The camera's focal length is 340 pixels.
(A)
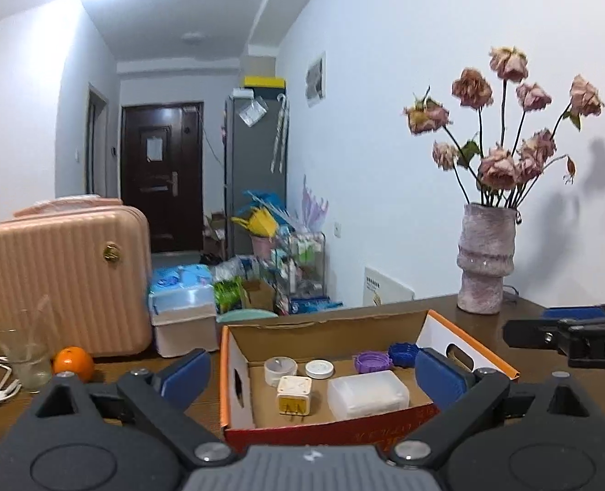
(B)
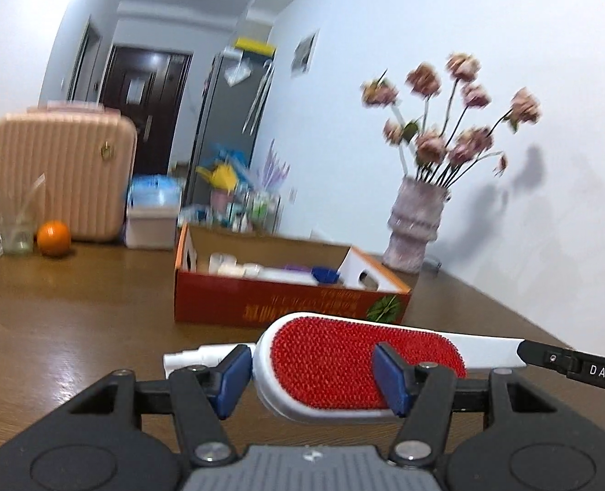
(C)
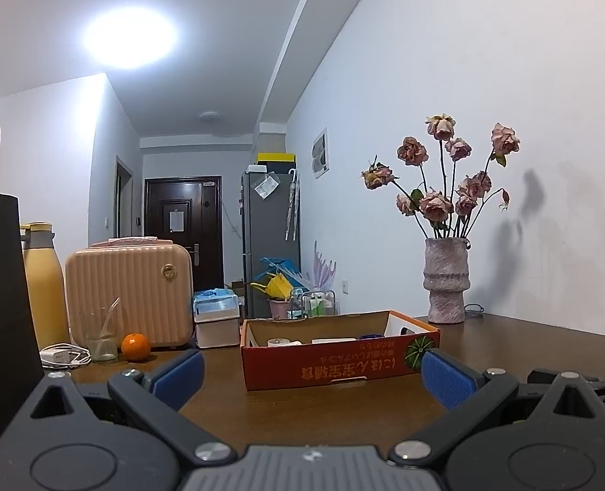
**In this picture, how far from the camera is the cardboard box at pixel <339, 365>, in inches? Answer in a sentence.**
The cardboard box at pixel <339, 365> lies at roughly 20.0 in from the camera.

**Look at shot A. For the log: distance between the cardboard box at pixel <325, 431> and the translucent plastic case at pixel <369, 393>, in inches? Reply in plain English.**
Straight-line distance, the cardboard box at pixel <325, 431> to the translucent plastic case at pixel <369, 393>: 4.2 in.

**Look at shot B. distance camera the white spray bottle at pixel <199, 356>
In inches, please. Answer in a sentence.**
The scene depth at the white spray bottle at pixel <199, 356> is 12.1 in.

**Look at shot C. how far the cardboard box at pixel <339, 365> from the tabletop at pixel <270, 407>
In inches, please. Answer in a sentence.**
The real-world distance between the cardboard box at pixel <339, 365> and the tabletop at pixel <270, 407> is approximately 5.2 in.

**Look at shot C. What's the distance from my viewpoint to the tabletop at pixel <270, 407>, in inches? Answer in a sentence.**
The tabletop at pixel <270, 407> lies at roughly 17.1 in from the camera.

